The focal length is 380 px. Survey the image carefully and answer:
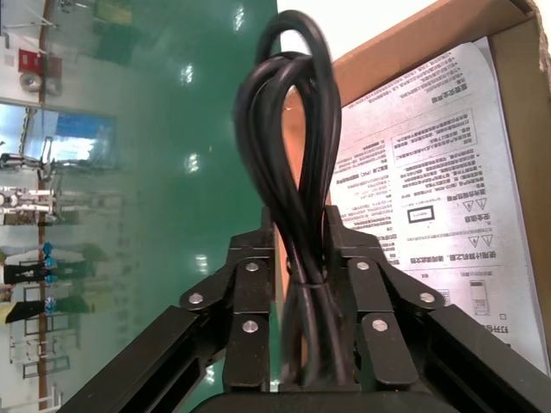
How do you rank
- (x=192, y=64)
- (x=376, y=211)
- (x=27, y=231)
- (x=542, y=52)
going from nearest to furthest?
(x=542, y=52) < (x=376, y=211) < (x=192, y=64) < (x=27, y=231)

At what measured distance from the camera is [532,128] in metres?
0.20

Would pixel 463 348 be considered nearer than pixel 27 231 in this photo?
Yes

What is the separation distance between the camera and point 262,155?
0.14 metres

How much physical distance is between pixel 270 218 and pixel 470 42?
0.560 ft

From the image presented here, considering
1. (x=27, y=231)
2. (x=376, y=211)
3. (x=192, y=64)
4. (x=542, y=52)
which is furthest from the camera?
(x=27, y=231)

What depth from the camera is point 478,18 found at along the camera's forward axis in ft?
0.67

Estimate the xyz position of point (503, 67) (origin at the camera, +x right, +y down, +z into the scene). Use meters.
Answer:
(0.127, -0.078, 0.207)

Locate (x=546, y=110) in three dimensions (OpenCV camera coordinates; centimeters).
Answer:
(14.0, -5.0, 19.1)

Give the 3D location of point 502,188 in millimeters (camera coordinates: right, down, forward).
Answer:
(126, -10, 206)

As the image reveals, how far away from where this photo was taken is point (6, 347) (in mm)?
4198

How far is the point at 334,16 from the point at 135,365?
31.2 cm

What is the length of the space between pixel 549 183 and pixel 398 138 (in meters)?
0.10

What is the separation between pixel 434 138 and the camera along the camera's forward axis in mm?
237

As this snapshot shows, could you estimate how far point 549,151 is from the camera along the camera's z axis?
7.48 inches

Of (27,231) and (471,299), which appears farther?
(27,231)

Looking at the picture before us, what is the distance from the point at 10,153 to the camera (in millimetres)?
4315

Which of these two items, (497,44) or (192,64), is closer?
(497,44)

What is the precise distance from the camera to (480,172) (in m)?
0.22

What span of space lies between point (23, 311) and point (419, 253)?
192.27 inches

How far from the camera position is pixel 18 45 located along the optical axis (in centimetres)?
443.5

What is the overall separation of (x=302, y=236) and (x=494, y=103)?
148mm

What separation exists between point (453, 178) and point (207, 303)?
0.18 meters
